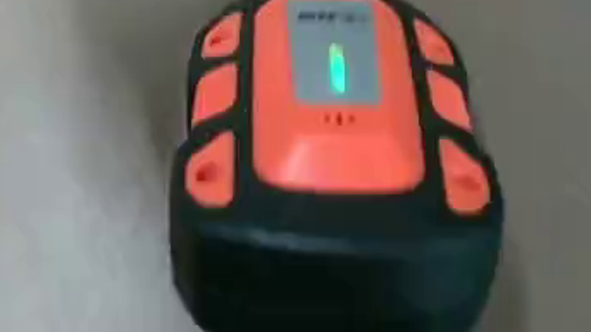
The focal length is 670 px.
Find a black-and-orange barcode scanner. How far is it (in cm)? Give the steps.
Pixel: (335, 196)
Opposite edges: (174, 281), (490, 281)
Span in the image = 490 − 174 = 316 px
Physical span ≈ 6.0 cm
Depth = focal length × physical span ÷ span in the image = 670 × 6.0 ÷ 316 = 12.7 cm
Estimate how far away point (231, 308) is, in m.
0.124
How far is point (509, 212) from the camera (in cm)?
21.8
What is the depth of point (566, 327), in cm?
23.0
